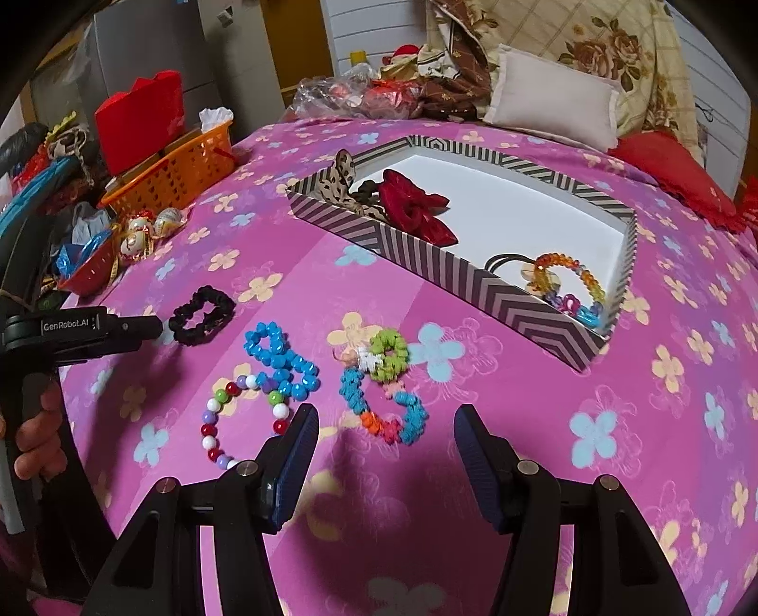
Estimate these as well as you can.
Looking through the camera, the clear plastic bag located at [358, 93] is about seventy-one centimetres away.
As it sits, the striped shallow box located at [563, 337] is three centimetres tall.
